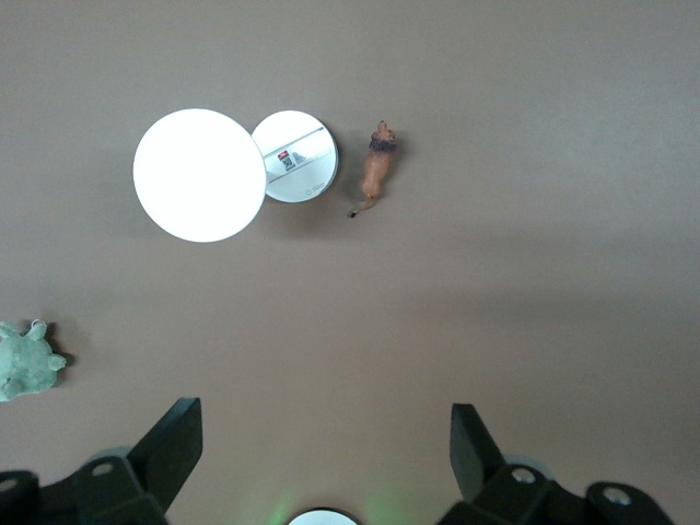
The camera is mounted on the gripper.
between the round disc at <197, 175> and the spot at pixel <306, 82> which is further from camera the spot at pixel <306, 82>
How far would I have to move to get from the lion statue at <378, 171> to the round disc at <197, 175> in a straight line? 23.4 centimetres
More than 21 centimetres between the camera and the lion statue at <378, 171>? yep
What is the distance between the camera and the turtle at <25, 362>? 63.6 centimetres
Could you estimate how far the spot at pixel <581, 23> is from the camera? 53.3 centimetres
